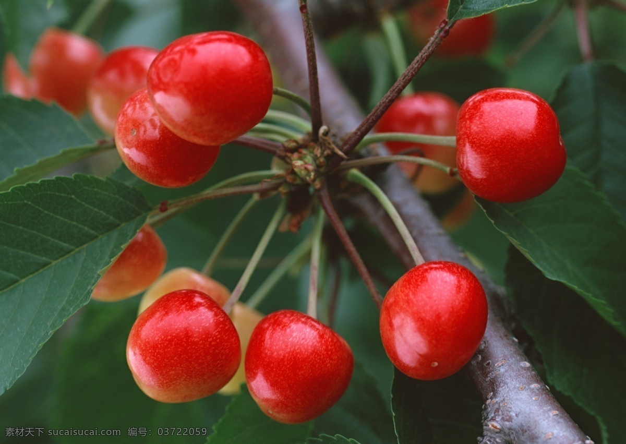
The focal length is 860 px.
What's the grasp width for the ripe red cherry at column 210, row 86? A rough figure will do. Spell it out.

two centimetres

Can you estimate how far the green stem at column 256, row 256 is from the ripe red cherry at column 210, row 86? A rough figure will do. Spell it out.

four centimetres

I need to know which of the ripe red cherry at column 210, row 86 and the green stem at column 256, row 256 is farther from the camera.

the green stem

